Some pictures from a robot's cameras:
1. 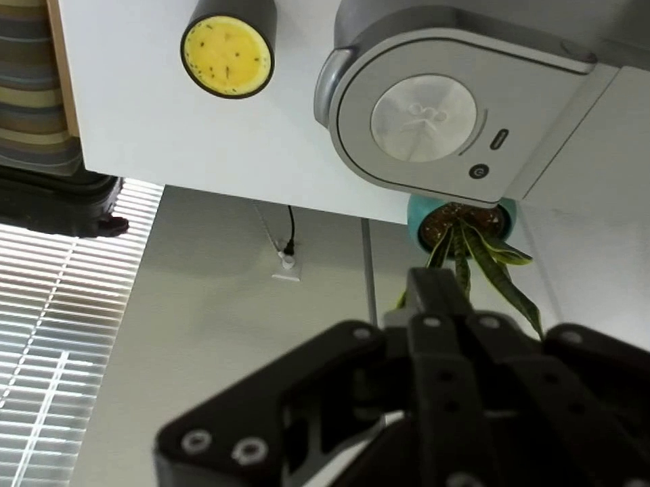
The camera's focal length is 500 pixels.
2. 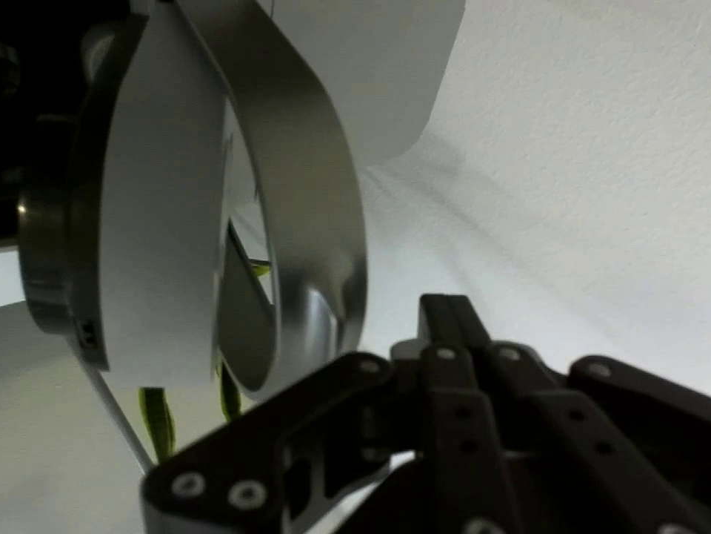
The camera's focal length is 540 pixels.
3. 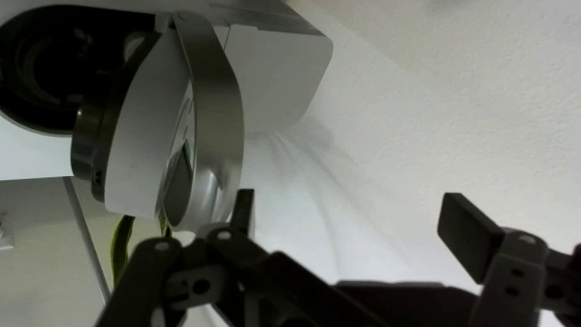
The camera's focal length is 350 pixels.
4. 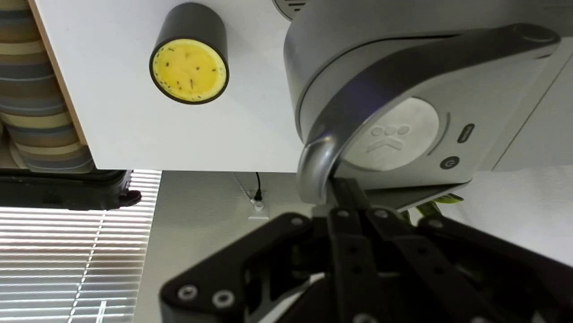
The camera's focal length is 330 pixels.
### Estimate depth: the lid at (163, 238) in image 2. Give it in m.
0.140 m.

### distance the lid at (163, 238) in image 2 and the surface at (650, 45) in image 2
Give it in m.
0.458 m.

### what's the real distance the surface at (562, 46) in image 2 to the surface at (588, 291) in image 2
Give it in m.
0.235 m.

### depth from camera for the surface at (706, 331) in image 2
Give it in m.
0.471 m.

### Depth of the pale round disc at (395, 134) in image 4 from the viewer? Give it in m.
0.186 m.

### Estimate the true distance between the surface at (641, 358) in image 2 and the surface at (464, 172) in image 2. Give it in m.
0.267 m.

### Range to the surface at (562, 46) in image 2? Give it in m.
0.503 m.

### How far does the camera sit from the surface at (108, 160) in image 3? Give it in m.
0.180 m.

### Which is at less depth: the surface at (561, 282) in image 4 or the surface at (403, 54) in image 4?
The surface at (561, 282) in image 4.

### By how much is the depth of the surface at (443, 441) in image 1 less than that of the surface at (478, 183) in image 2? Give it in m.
0.538 m.

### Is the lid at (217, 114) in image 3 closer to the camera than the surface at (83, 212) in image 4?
Yes.

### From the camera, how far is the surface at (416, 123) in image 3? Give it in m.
0.553 m.

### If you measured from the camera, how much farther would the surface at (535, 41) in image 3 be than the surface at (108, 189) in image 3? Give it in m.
0.244 m.

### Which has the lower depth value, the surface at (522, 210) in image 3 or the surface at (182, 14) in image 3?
The surface at (182, 14) in image 3.

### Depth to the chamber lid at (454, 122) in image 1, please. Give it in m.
0.290 m.

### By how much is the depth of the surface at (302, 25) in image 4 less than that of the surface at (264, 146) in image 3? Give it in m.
0.604 m.

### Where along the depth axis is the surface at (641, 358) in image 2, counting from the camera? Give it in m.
0.521 m.

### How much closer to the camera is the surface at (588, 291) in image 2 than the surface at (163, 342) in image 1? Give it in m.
0.515 m.

